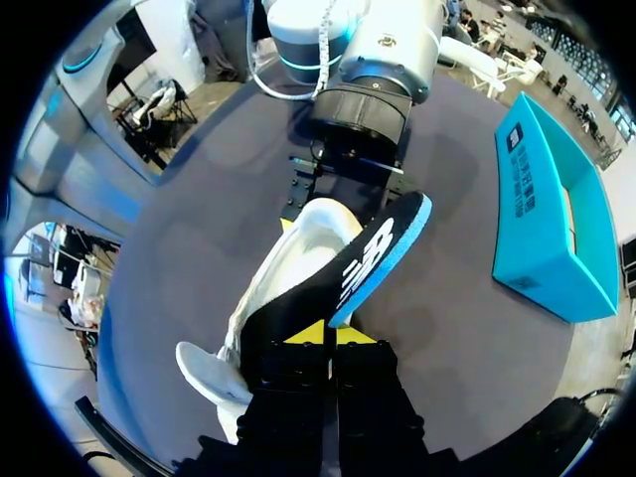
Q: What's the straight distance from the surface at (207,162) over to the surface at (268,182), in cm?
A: 15.2 cm
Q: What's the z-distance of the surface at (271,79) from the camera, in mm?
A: 404 mm
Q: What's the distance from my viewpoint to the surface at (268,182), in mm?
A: 295 mm
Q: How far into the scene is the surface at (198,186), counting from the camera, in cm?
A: 30.3 cm
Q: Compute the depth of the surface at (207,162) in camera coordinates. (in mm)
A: 320 mm
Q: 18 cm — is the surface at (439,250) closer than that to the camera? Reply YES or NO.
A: NO
